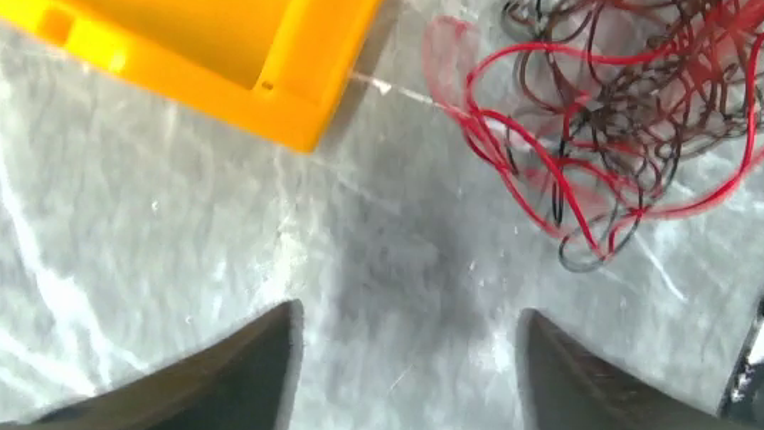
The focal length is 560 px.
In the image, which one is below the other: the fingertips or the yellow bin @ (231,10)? In the image, the fingertips are below the yellow bin @ (231,10).
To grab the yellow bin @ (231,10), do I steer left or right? left
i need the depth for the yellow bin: That's 19.8 cm.
